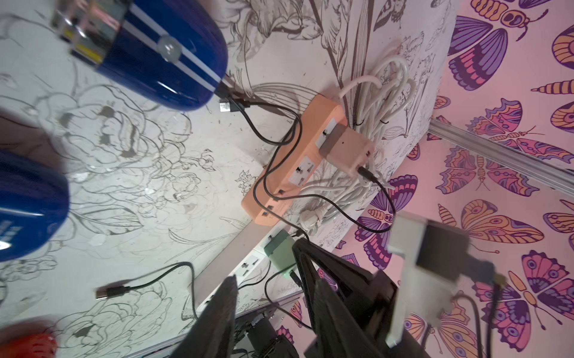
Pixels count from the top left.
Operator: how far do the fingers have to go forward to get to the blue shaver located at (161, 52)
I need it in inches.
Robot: Approx. 1.9 inches.
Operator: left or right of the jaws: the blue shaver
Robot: Left.
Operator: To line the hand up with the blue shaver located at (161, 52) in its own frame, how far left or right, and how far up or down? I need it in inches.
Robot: Left by 2.2 inches, up by 3.7 inches.
